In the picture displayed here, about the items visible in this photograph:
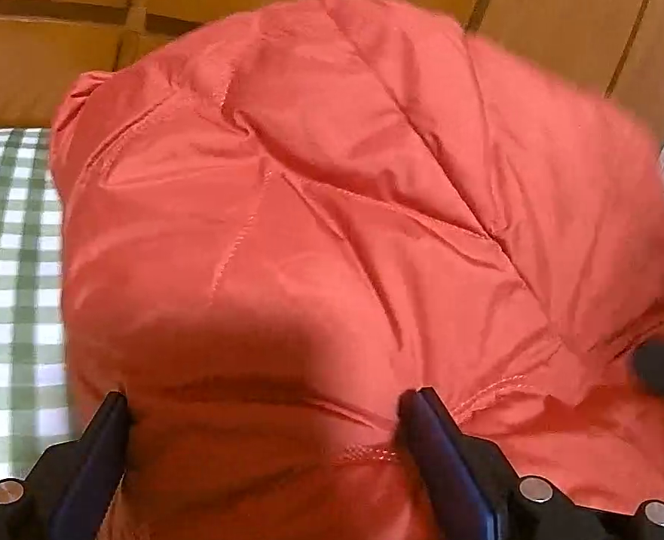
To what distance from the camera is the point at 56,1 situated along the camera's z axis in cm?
30.2

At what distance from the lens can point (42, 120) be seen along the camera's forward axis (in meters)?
0.384

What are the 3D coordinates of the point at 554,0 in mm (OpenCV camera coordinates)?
(317, -366, 506)

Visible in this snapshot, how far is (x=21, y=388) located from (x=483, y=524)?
23.2 centimetres

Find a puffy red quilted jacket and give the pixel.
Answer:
[350,246]

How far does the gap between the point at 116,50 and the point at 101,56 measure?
0.016 metres

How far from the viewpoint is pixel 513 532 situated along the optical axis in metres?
0.067

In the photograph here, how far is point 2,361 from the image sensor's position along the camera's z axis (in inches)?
8.08

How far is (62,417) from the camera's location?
0.200m

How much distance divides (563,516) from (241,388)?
74mm

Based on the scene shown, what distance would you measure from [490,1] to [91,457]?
0.594 m

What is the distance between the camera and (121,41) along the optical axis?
360 mm

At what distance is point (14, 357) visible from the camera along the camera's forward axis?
212 millimetres

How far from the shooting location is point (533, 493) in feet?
0.234

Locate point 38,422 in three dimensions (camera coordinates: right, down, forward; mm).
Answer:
(-146, 77, 190)
